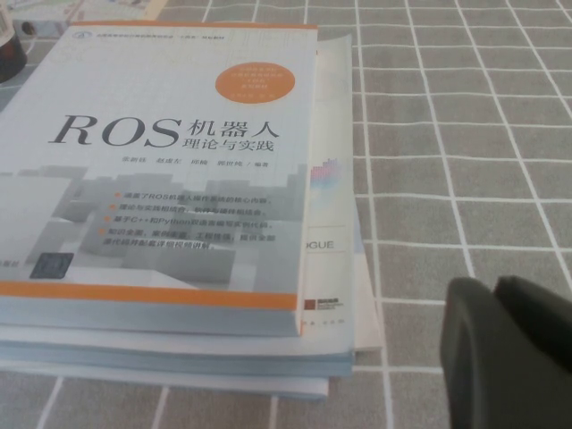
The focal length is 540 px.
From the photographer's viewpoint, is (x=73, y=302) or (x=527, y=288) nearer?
(x=527, y=288)

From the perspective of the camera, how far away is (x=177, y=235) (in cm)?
25.3

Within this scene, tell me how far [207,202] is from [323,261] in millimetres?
65

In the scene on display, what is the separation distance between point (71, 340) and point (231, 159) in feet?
0.40

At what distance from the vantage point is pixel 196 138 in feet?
1.01

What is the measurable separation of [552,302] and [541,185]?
269 millimetres

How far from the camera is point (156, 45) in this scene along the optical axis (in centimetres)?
38.9

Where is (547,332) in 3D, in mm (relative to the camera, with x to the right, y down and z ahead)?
(46, 19, 93)

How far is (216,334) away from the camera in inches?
9.29

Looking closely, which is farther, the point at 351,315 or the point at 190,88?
the point at 190,88

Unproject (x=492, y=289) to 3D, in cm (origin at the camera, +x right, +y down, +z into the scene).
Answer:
(10.3, 3.3, 26.4)

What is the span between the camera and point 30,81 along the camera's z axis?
355 millimetres

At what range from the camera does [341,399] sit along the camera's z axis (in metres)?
0.24

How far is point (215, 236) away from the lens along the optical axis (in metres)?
0.25

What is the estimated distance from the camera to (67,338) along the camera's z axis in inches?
9.38

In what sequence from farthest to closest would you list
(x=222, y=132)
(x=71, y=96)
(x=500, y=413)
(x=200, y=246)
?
(x=71, y=96) → (x=222, y=132) → (x=200, y=246) → (x=500, y=413)

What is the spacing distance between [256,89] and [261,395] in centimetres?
19.4

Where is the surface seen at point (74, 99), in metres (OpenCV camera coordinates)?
(-0.128, -0.076, 0.340)

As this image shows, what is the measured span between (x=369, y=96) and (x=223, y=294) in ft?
0.81

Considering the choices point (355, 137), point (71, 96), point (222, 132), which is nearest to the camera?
point (222, 132)

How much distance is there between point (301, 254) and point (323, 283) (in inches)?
0.83

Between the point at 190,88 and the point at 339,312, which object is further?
the point at 190,88

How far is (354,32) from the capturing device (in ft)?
1.64
